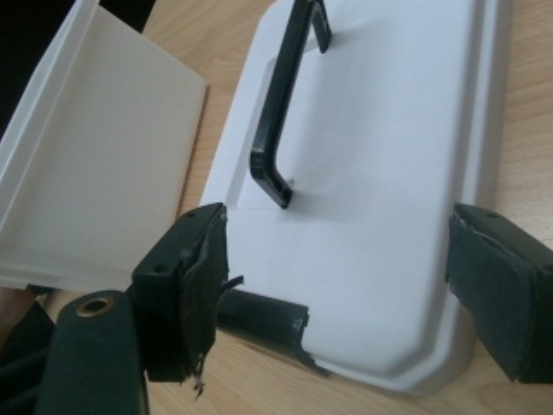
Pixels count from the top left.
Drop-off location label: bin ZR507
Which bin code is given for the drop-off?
Bin ZR507
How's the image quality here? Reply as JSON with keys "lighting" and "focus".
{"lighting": "dim", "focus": "slightly soft"}
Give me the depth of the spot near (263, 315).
about 169 millimeters
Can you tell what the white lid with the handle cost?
No, the price can't be told from a photo.
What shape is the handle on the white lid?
It's a long straight bar bent down at the ends, like a squared-off U.
